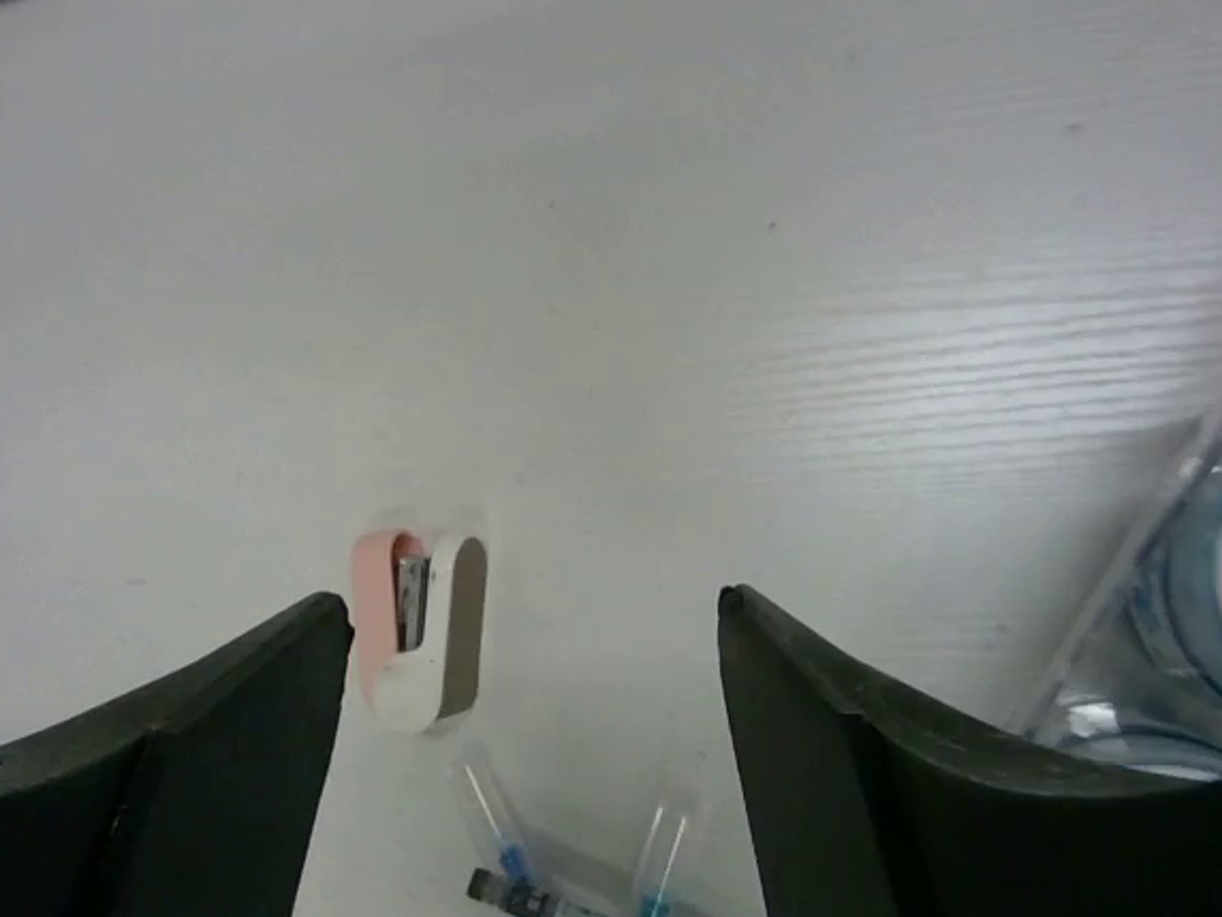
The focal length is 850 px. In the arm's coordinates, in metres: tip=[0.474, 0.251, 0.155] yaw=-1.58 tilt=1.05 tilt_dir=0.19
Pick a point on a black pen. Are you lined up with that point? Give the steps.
Black pen: pixel (526, 903)
Where the gripper would land, going straight down: (678, 610)
Offset right in the picture ~ -0.047 m
Offset up in the picture ~ -0.088 m
Picture right, in the arm's axes = (cos(yaw), sin(yaw)) = (cos(-1.58), sin(-1.58)) = (-0.009, -1.000)
Picture up, in the arm's axes = (-sin(yaw), cos(yaw)) = (1.000, -0.009)
Move = offset right * picture right + offset up * picture up = -0.047 * (-0.009, -1.000) + (-0.088) * (1.000, -0.009) = (-0.088, 0.048) m
New position = tip + move = (0.474, 0.251) + (-0.088, 0.048) = (0.386, 0.299) m
Length of the move = sqrt((-0.088)**2 + 0.048**2) = 0.100 m
Lined up (within 0.02 m)? 0.100 >= 0.02, so no
